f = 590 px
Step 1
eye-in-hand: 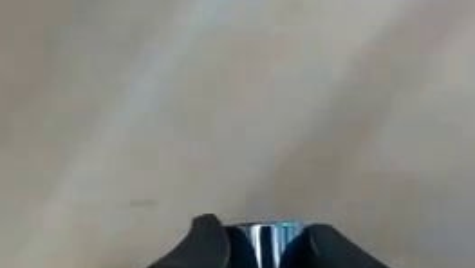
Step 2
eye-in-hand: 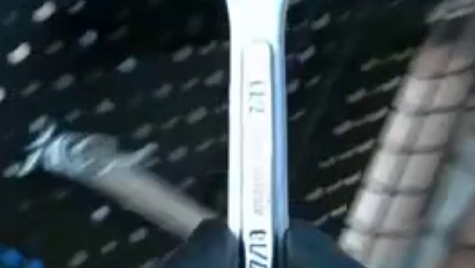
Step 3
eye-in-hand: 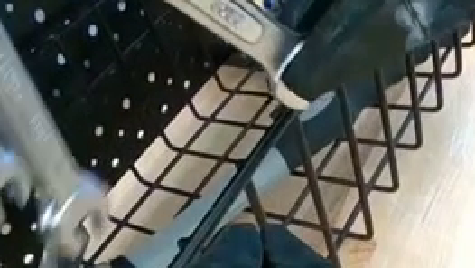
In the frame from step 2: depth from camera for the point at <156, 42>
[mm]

328 mm

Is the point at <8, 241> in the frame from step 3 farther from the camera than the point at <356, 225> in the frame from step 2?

nope

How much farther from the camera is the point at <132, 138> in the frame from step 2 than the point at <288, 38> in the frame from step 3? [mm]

162 mm

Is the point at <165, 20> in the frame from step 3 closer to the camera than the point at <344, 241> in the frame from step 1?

nope

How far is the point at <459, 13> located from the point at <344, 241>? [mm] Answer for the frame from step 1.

57 mm

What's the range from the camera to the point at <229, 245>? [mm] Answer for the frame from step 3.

94 mm

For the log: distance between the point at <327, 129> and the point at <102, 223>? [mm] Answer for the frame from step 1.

54 mm

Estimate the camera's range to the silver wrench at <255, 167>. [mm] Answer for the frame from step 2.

99 mm

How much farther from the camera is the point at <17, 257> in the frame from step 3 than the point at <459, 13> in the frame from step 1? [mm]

174 mm

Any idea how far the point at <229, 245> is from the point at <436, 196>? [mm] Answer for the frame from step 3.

253 mm

